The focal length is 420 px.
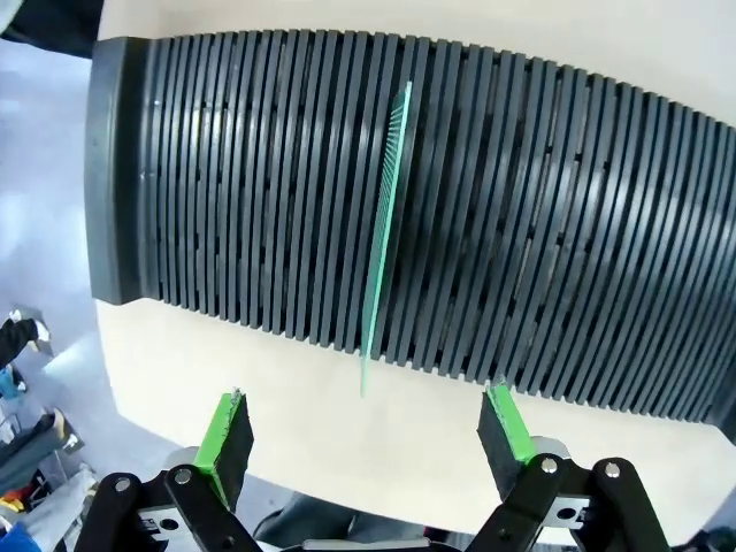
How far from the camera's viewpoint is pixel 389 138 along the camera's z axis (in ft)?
0.656

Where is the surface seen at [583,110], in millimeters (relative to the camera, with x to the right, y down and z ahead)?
(108, -86, 177)

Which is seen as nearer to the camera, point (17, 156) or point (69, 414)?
point (17, 156)

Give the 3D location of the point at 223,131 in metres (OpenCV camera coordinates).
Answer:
(-0.083, -0.088, 0.222)

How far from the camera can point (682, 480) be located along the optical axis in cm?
23.0

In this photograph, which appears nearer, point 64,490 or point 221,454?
point 221,454

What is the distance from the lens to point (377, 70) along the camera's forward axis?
7.60 inches

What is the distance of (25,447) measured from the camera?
5.468 ft

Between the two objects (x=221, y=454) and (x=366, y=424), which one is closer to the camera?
(x=221, y=454)

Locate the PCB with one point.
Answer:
(384,229)

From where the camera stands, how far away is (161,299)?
0.876ft

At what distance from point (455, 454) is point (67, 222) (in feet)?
5.765

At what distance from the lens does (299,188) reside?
22.2 centimetres

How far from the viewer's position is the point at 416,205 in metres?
0.211

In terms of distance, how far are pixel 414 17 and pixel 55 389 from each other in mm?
2517

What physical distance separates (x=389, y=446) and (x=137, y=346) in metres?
0.228

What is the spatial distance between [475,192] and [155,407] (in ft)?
1.085

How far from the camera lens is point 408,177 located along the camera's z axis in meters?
0.208
